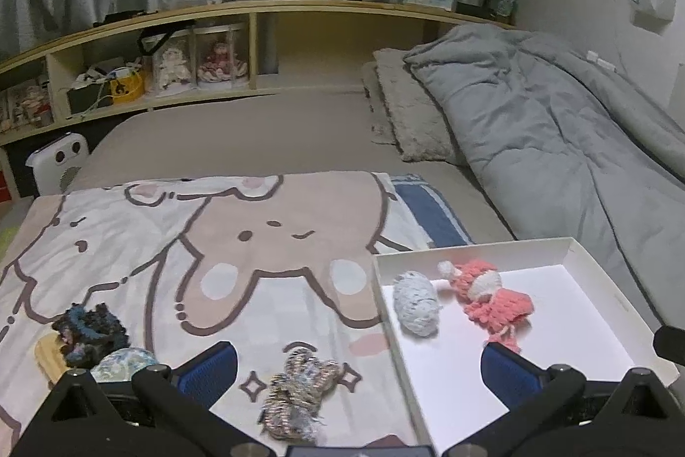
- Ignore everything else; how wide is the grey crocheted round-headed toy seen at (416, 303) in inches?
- 2.0 inches
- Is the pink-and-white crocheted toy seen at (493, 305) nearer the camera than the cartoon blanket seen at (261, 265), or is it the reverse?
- the pink-and-white crocheted toy
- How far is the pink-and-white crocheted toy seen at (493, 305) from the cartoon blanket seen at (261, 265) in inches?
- 11.6 inches
